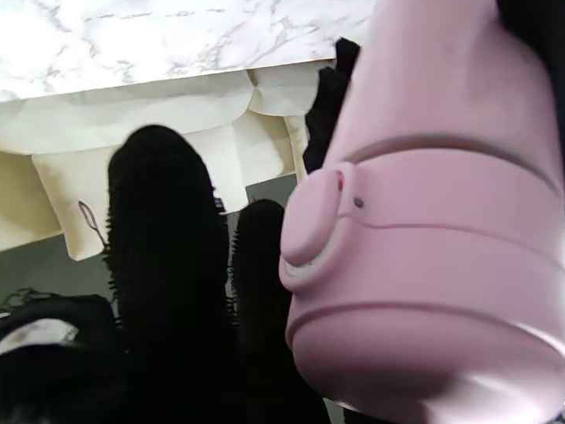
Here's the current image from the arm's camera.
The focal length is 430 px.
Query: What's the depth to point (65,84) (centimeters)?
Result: About 43 centimeters from the camera.
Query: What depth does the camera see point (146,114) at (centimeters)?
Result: Roughly 64 centimeters.
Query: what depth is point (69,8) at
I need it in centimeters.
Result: Point (69,8) sits about 31 centimeters away.
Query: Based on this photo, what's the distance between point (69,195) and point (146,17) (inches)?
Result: The distance is about 12 inches.
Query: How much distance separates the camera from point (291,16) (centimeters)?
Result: It's roughly 46 centimeters from the lens.
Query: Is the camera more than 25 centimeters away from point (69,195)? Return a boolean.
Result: True
